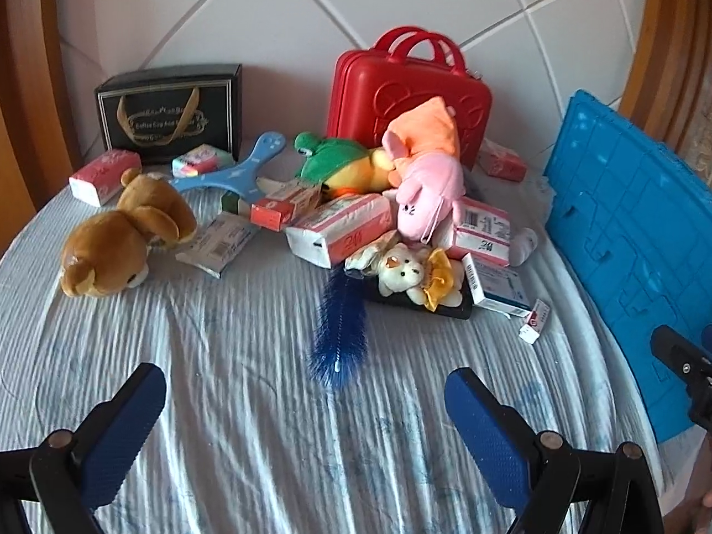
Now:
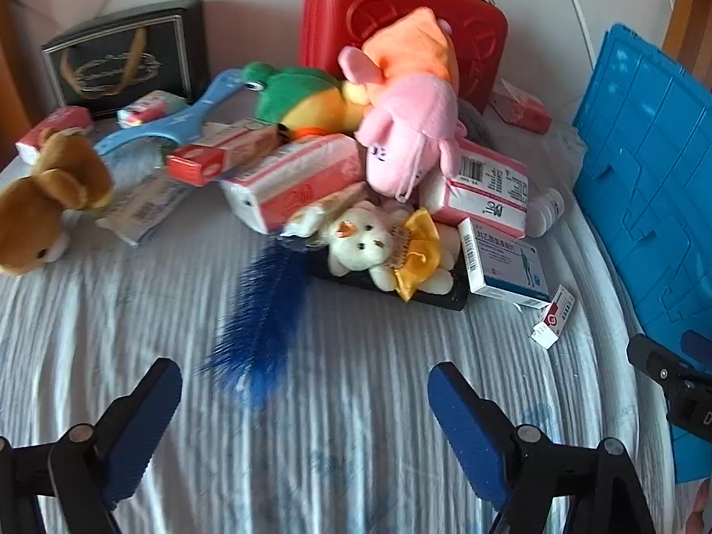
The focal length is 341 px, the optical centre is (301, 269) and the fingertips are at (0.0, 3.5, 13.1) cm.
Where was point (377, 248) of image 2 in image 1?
[415, 274]
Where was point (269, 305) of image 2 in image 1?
[343, 317]
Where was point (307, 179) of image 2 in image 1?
[358, 227]
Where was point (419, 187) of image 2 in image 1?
[434, 232]
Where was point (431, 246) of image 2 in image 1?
[447, 272]
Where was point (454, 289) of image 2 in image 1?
[463, 303]
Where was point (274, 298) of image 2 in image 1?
[345, 312]
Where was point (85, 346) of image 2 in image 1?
[182, 356]
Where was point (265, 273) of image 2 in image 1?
[333, 296]
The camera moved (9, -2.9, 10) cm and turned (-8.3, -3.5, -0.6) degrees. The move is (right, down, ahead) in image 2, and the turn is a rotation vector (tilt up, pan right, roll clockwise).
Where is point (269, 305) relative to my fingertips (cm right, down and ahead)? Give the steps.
In image 1: (343, 317)
Lens distortion: small
With the camera's turn undone = (343, 317) rotated by (8.3, 3.5, 0.6) degrees = (364, 268)
Disparity in x = 364 - 269 = 95 px
Pixels from centre = 364 - 301 = 63 px
Depth = (focal length * move right - pixels from centre * move ahead) / disparity = (341 * 9 - 63 * 10) / 95 = (3069 - 630) / 95 = 2439 / 95 = 25.7 cm
Right of the camera = (x - centre x) * depth / focal length = (269 - 301) * 25.7 / 341 = -2.4 cm
Down from the camera = (y - centre y) * depth / focal length = (305 - 269) * 25.7 / 341 = 2.7 cm
From the fingertips = (right, down, depth) - fingertips = (-2.4, 2.7, 25.7) - (0.0, 3.5, 13.1) = (-2.4, -0.8, 12.6) cm
Between the fingers? no
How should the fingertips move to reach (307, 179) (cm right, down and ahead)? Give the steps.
In image 1: (358, 227)
Lens distortion: small
With the camera's turn undone = (358, 227) rotated by (8.3, 3.5, 0.6) degrees = (382, 175)
Disparity in x = 382 - 307 = 75 px
Pixels from centre = 382 - 301 = 81 px
Depth = (focal length * move right - pixels from centre * move ahead) / disparity = (341 * 9 - 81 * 10) / 75 = (3069 - 810) / 75 = 2259 / 75 = 30.1 cm
Right of the camera ~ 0.5 cm
Down from the camera ~ -8.2 cm
From the fingertips = (right, down, depth) - fingertips = (0.5, -8.2, 30.1) - (0.0, 3.5, 13.1) = (0.5, -11.7, 17.0) cm
Between the fingers? no
